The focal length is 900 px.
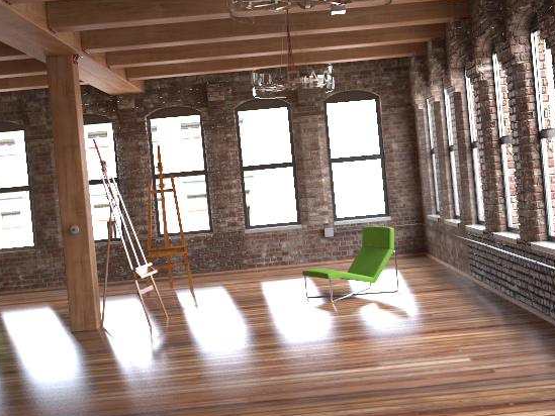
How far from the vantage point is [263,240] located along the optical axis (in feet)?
48.8

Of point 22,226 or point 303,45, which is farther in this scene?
point 22,226

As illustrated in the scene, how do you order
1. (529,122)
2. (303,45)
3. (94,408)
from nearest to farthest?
(94,408), (529,122), (303,45)

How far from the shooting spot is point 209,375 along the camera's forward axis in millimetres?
7186

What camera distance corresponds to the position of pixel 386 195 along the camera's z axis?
1500 cm

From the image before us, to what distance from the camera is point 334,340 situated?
26.6 feet

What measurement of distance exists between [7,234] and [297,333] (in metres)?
7.96

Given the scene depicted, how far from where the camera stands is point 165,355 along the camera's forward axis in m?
8.17

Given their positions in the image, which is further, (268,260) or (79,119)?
(268,260)

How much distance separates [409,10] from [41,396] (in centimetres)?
574

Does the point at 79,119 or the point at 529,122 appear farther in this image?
the point at 79,119

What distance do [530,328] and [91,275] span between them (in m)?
4.84

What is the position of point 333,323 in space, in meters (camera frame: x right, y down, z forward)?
(0.56, 1.16, 9.03)

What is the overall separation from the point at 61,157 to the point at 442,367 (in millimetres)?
5222

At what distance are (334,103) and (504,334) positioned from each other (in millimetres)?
7920

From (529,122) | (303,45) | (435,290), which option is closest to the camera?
(529,122)

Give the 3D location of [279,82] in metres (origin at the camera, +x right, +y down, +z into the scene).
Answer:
(0.02, -1.16, 8.22)

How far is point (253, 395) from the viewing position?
251 inches

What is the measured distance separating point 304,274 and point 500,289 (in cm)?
241

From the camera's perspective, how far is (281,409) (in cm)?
593

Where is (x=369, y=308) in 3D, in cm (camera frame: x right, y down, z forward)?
(101, 110, 978)

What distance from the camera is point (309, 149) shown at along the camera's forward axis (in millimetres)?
14834

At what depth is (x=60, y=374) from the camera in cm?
780
